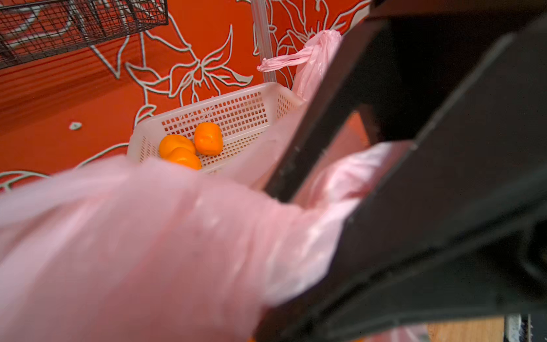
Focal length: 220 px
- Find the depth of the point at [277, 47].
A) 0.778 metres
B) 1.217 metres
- A
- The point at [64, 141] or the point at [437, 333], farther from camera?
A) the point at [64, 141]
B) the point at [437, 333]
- A
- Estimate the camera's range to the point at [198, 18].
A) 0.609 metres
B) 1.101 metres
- A
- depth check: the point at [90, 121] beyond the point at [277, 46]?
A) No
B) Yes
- A
